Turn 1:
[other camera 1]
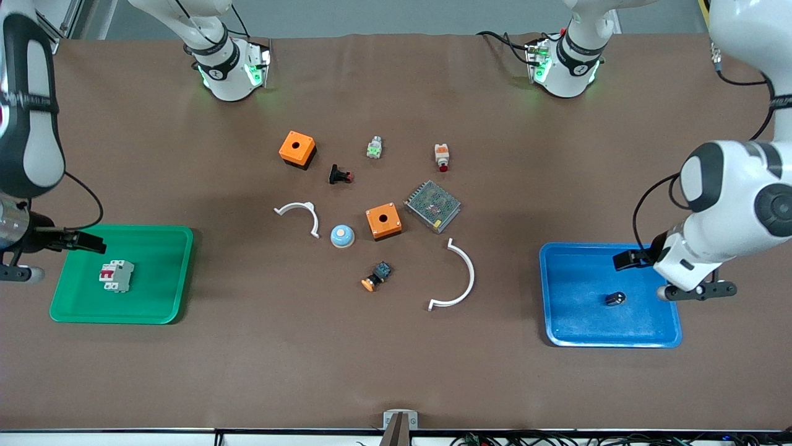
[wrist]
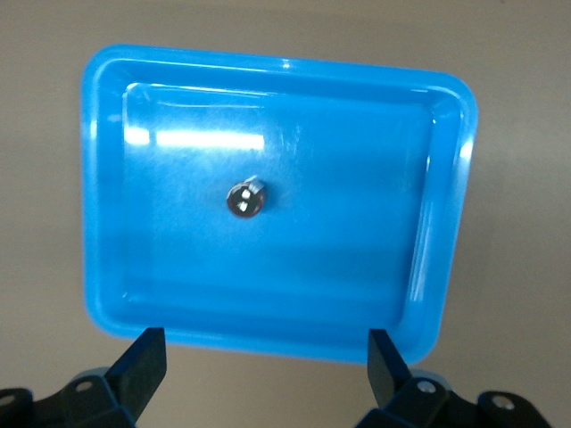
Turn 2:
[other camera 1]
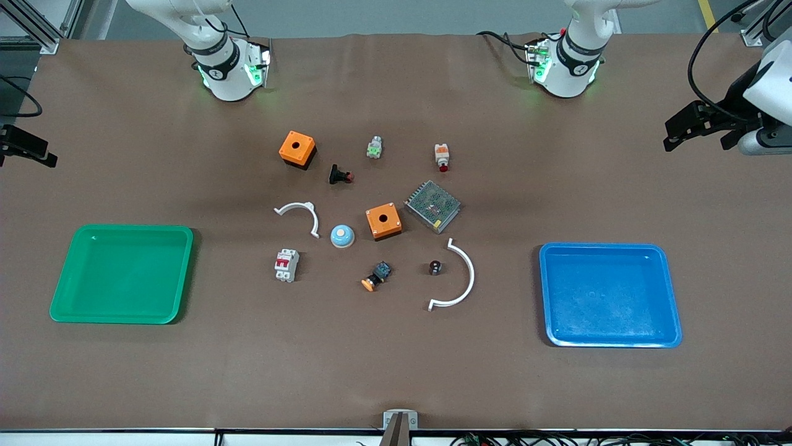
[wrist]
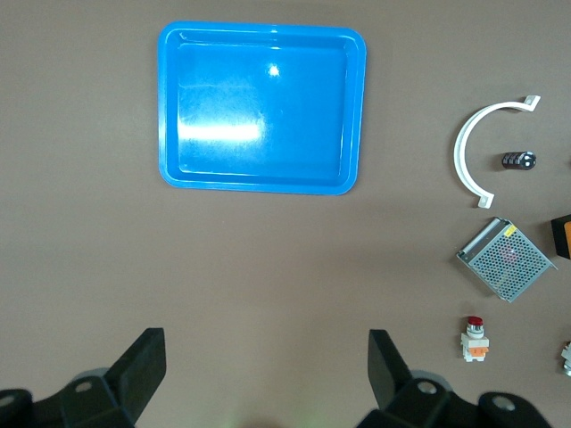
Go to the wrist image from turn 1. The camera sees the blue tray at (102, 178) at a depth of 12.1 inches.
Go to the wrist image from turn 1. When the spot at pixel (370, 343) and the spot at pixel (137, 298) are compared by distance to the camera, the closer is the spot at pixel (370, 343).
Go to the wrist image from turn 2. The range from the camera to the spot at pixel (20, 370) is 26.6 inches.
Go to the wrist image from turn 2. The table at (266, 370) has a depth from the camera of 26.4 inches.
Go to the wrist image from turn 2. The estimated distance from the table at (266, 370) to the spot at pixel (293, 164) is 15.7 inches.
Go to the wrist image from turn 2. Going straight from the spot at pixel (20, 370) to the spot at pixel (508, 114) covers 40.5 inches.
